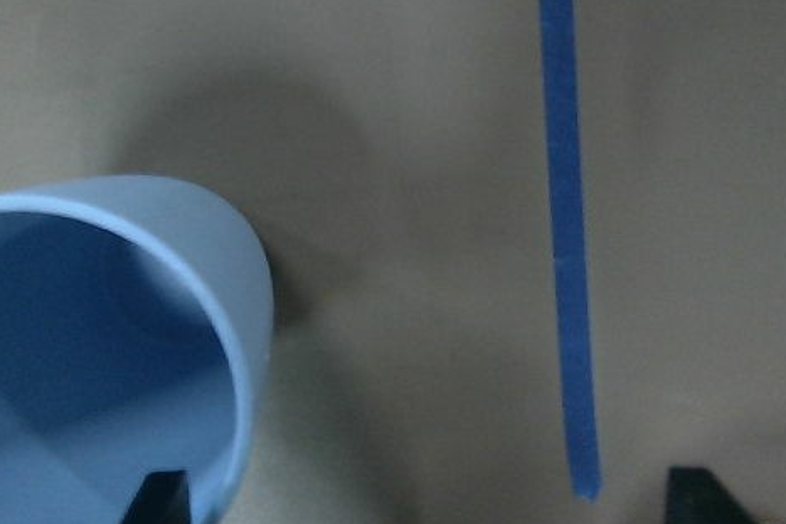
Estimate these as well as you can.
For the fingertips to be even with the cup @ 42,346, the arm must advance 0.049 metres.
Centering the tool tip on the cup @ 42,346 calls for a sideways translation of 0.100 metres left.
